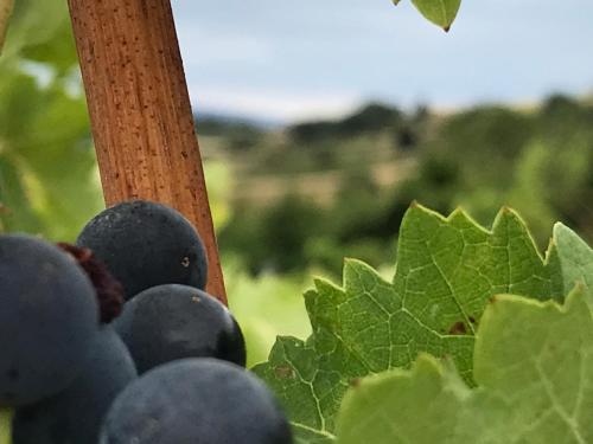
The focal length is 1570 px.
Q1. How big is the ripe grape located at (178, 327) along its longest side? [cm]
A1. Looks like 1.4 cm.

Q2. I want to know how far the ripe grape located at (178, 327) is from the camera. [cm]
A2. Somewhere near 17.2 cm.

